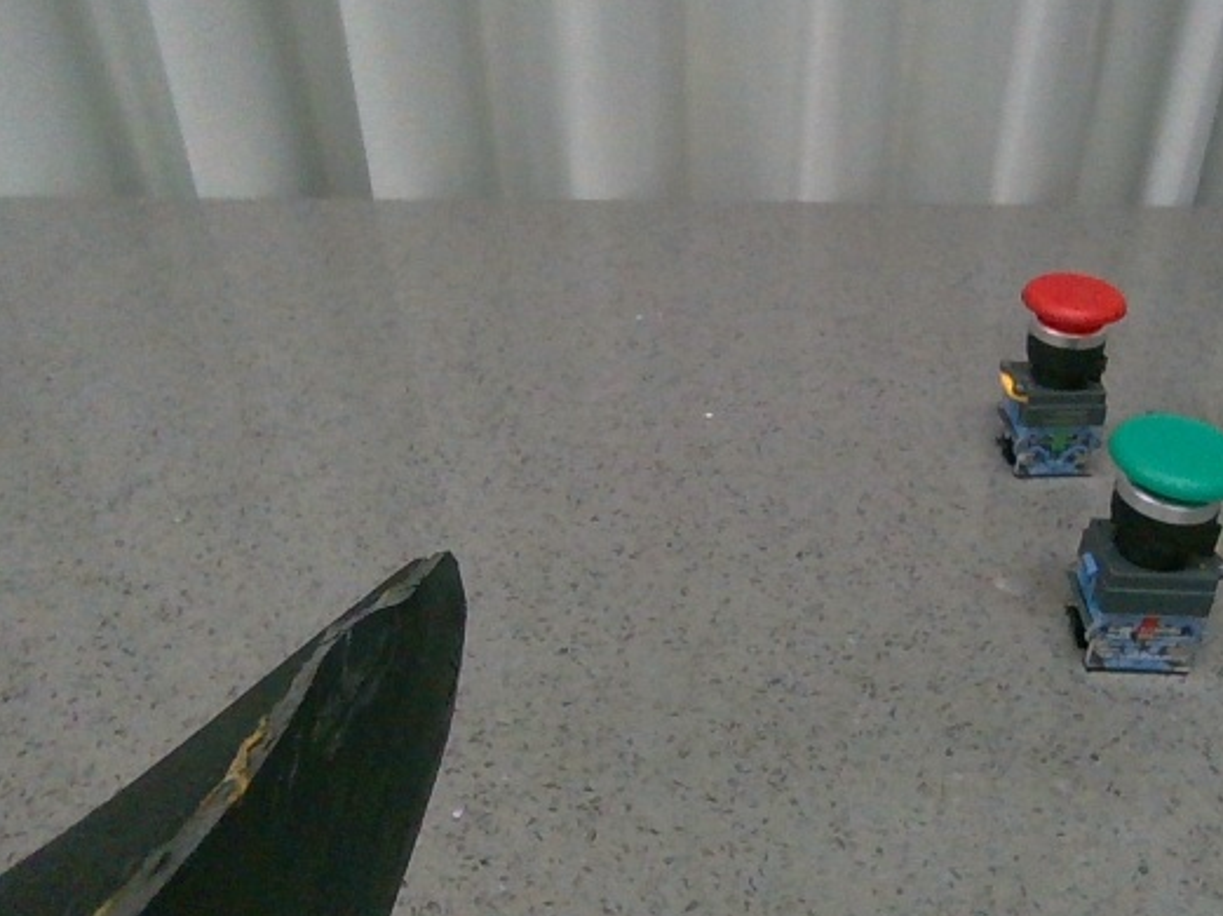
Looking through the camera, how would the green-capped button seen at (1184, 459) have to move, left/right, up/down and forward/back, to end up at the red-capped button seen at (1069, 304)?
[a] left 0.4 cm, down 5.0 cm, forward 8.3 cm
[b] left 0.4 cm, up 5.0 cm, forward 8.3 cm
[b] left 0.4 cm, up 5.0 cm, forward 8.3 cm
Does the red-capped button seen at (1069, 304) measure under 2 cm across?
[a] Yes
[b] No
[b] No
